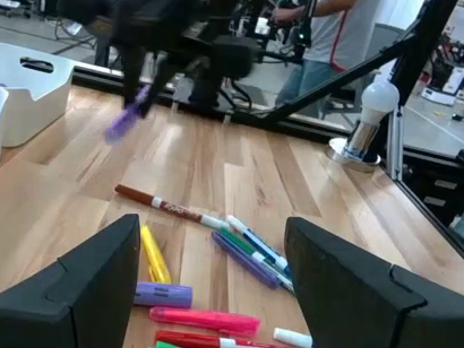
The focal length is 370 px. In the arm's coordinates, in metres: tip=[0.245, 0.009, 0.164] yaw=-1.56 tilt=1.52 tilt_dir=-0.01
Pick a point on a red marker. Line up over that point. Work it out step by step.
Red marker: at (228, 347)
Going straight down, the gripper lands: below the picture
Gap right in the picture ≈ 0.053 m
Gap up in the picture ≈ 0.099 m
Picture right, in the arm's axes = (cos(yaw), sin(yaw)) = (cos(-1.56), sin(-1.56)) = (0.011, -1.000)
Picture up, in the arm's axes = (-sin(yaw), cos(yaw)) = (1.000, 0.011)
Move = gap right × picture right + gap up × picture up = 0.053 × (0.011, -1.000) + 0.099 × (1.000, 0.011) = (0.100, -0.052) m
Goal = tip + move = (0.245, 0.009) + (0.100, -0.052) = (0.345, -0.043) m
Length of the move = √(0.100² + (-0.052)²) = 0.113 m
Already lined up (within 0.02 m)? 0.113 ≥ 0.02, so no
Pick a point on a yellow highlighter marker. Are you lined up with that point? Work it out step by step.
Yellow highlighter marker: at (160, 276)
Going straight down, the gripper lands: below the picture
Gap right in the picture ≈ -0.001 m
Gap up in the picture ≈ 0.162 m
Picture right, in the arm's axes = (cos(yaw), sin(yaw)) = (cos(-1.56), sin(-1.56)) = (0.011, -1.000)
Picture up, in the arm's axes = (-sin(yaw), cos(yaw)) = (1.000, 0.011)
Move = gap right × picture right + gap up × picture up = -0.001 × (0.011, -1.000) + 0.162 × (1.000, 0.011) = (0.162, 0.003) m
Goal = tip + move = (0.245, 0.009) + (0.162, 0.003) = (0.407, 0.012) m
Length of the move = √(0.162² + 0.003²) = 0.162 m
Lined up (within 0.02 m)? 0.162 ≥ 0.02, so no
